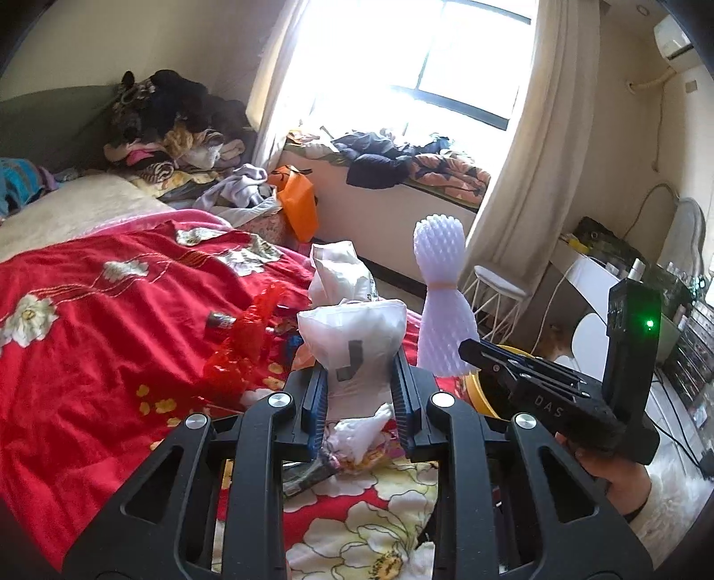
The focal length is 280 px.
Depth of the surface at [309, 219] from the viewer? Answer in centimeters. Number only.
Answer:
164.1
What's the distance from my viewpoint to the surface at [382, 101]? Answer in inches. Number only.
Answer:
79.6
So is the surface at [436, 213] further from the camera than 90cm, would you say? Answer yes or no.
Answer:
Yes
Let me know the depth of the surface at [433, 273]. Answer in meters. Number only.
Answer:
0.229
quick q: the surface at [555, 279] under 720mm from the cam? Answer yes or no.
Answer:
No
